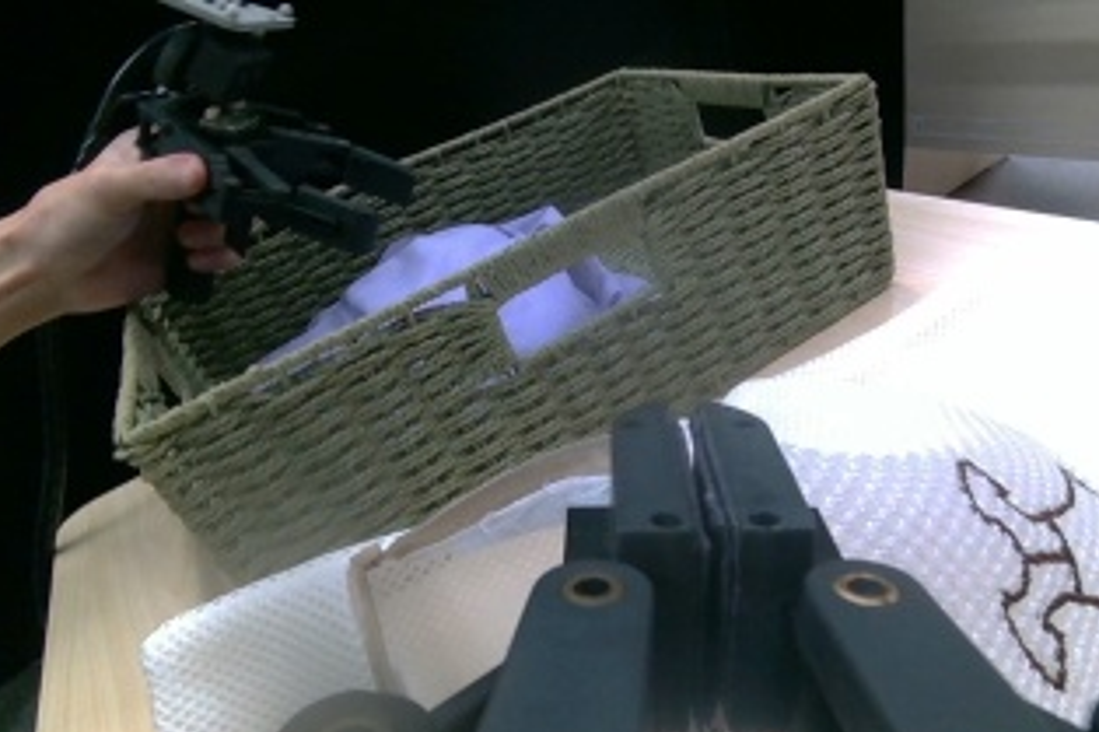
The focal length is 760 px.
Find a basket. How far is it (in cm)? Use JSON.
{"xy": [302, 450], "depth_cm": 31.0}
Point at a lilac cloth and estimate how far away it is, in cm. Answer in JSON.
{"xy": [586, 288], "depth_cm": 43.6}
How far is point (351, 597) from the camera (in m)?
0.146
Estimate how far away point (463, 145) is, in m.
0.542
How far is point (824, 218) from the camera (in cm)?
39.6
